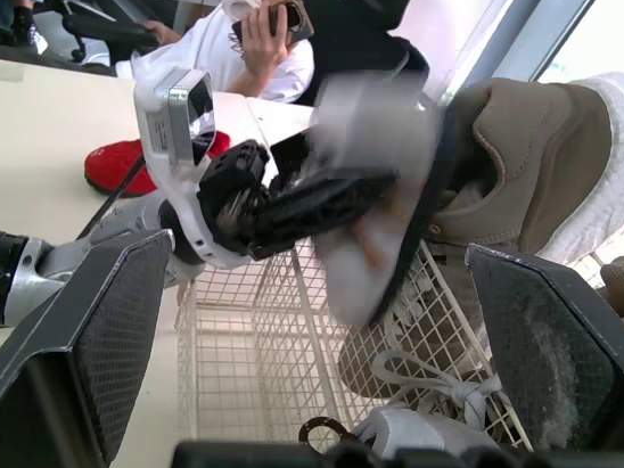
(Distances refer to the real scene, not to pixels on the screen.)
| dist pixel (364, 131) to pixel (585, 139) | 11.7 centimeters. |
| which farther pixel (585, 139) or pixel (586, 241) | Pixel (586, 241). |
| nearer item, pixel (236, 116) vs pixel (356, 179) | Pixel (356, 179). |
